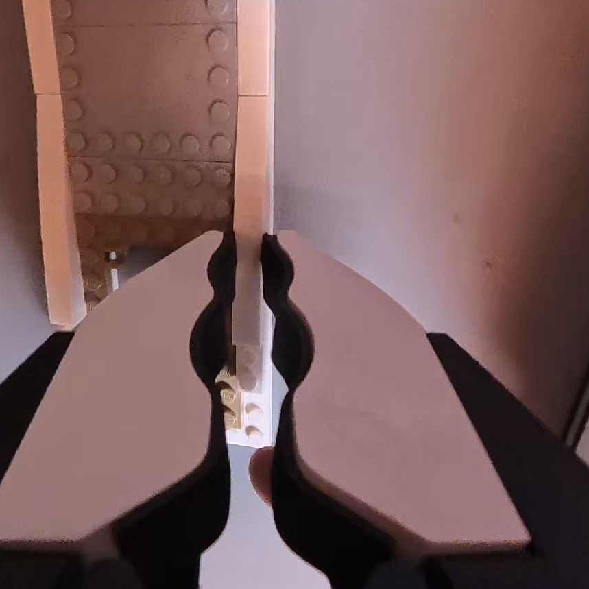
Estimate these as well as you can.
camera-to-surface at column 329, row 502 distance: 2.7 inches
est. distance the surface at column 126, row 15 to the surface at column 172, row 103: 0.9 inches
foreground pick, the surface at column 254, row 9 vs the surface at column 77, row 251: The surface at column 254, row 9
